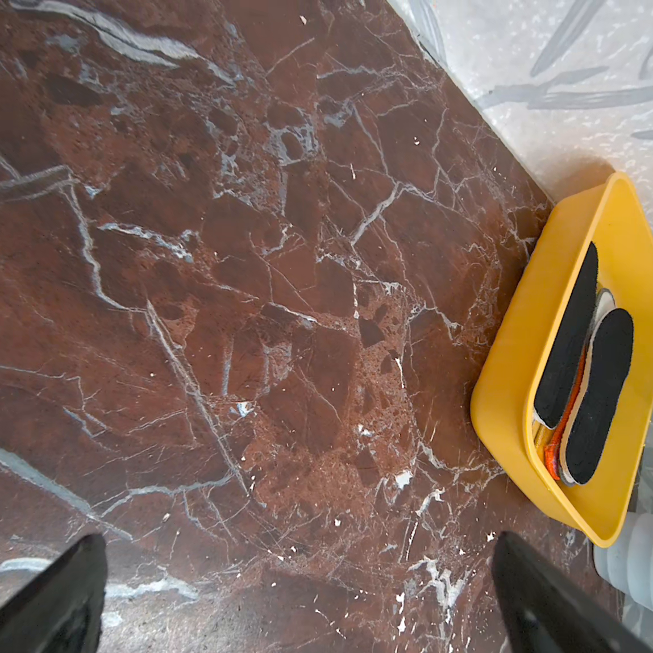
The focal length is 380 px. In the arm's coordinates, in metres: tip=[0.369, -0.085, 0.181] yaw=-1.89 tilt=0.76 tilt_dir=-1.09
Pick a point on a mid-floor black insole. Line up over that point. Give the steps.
Mid-floor black insole: pixel (563, 361)
Spot straight below the gripper: (152, 438)
Error right in the picture ≈ 0.424 m
Error up in the picture ≈ 0.038 m
Picture right, in the arm's axes = (cos(yaw), sin(yaw)) = (cos(-1.89), sin(-1.89)) = (-0.314, -0.949)
Picture up, in the arm's axes = (-sin(yaw), cos(yaw)) = (0.949, -0.314)
Move = error right × picture right + error up × picture up = 0.424 × (-0.314, -0.949) + 0.038 × (0.949, -0.314) = (-0.097, -0.414) m
Target = tip + move = (0.369, -0.085) + (-0.097, -0.414) = (0.272, -0.499) m
Length of the move = √((-0.097)² + (-0.414)²) = 0.425 m
Lined up to begin with (within 0.02 m)? 0.425 ≥ 0.02, so no
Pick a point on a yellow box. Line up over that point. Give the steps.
Yellow box: pixel (506, 432)
Spot straight below the gripper: (152, 438)
Error right in the picture ≈ 0.293 m
Error up in the picture ≈ -0.020 m
Picture right, in the arm's axes = (cos(yaw), sin(yaw)) = (cos(-1.89), sin(-1.89)) = (-0.314, -0.949)
Picture up, in the arm's axes = (-sin(yaw), cos(yaw)) = (0.949, -0.314)
Move = error right × picture right + error up × picture up = 0.293 × (-0.314, -0.949) + (-0.020) × (0.949, -0.314) = (-0.111, -0.272) m
Target = tip + move = (0.369, -0.085) + (-0.111, -0.272) = (0.258, -0.357) m
Length of the move = √((-0.111)² + (-0.272)²) = 0.294 m
Lined up to begin with (within 0.02 m)? 0.294 ≥ 0.02, so no
